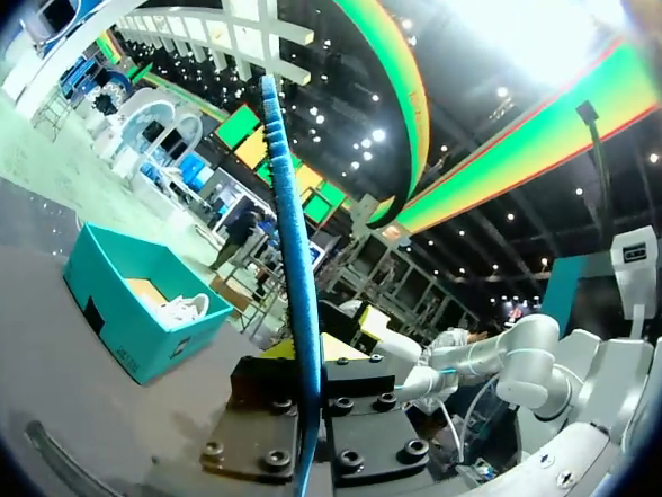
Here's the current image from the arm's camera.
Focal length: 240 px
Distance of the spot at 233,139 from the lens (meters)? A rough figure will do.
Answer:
Estimated at 6.1 meters.
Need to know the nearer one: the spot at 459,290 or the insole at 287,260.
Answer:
Going with the insole at 287,260.
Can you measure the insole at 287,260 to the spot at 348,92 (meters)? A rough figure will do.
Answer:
They're about 5.7 meters apart.
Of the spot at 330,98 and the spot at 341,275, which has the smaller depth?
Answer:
The spot at 341,275 is in front.
